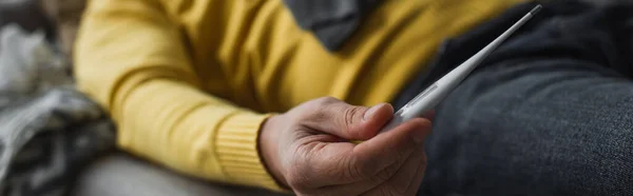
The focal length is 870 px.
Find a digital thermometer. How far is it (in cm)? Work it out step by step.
Location: (451, 79)
Opposite edges: (381, 132), (539, 7)
Size in pixels = √((539 − 381)² + (132 − 7)²) = 201 px
True size ≈ 11.8 cm
Distance = focal length × true size / size in pixels = 870 × 11.8 / 201 = 51.1 cm
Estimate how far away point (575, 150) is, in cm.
60.8
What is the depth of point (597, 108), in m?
0.61
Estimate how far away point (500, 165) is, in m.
0.67
